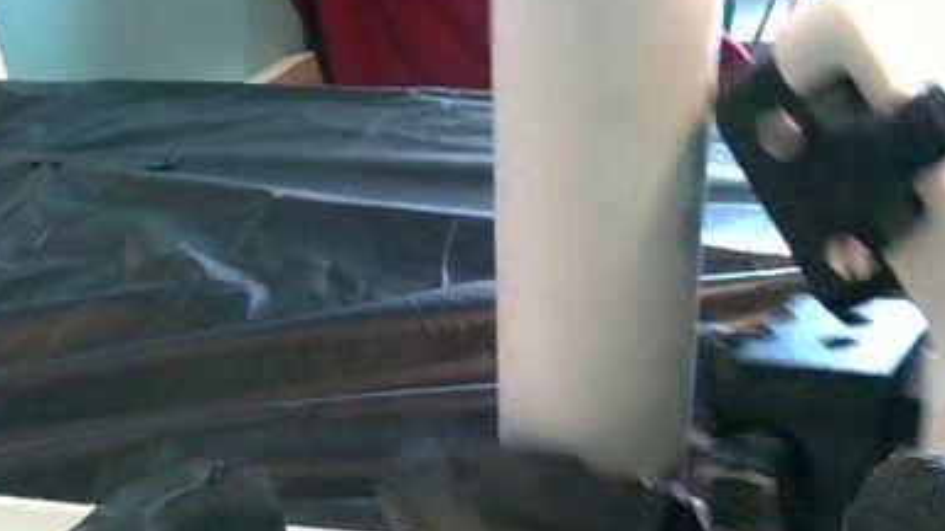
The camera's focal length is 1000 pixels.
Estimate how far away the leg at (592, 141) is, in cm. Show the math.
Physical size: about 3.0 cm
Edges: (495, 141), (702, 141)
Size in the image = 702 - 495 = 207 px
Depth = focal length * physical size / size in the image = 1000 * 3.0 / 207 = 14.5 cm
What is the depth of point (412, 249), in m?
0.397
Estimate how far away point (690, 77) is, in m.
0.139
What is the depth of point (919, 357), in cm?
15.3
